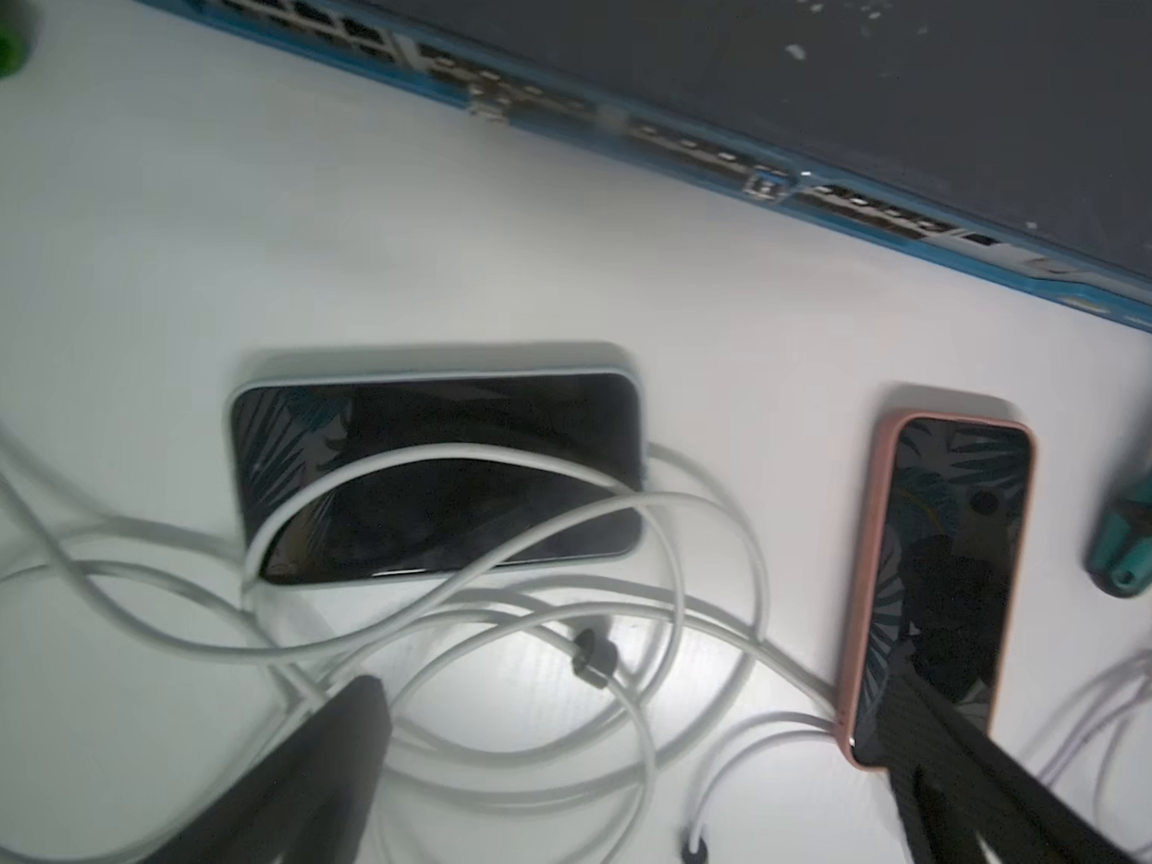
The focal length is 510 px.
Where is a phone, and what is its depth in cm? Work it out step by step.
Pixel: (951, 464)
Edge pixels: (854, 583), (1009, 606)
Apparent size = √((1009 − 854)² + (606 − 583)²) = 157 px
Actual size ≈ 7.4 cm
Distance = focal length × actual size / apparent size = 510 × 7.4 / 157 = 24.0 cm
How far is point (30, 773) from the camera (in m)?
0.193
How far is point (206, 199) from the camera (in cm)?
18.1
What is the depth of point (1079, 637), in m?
0.255
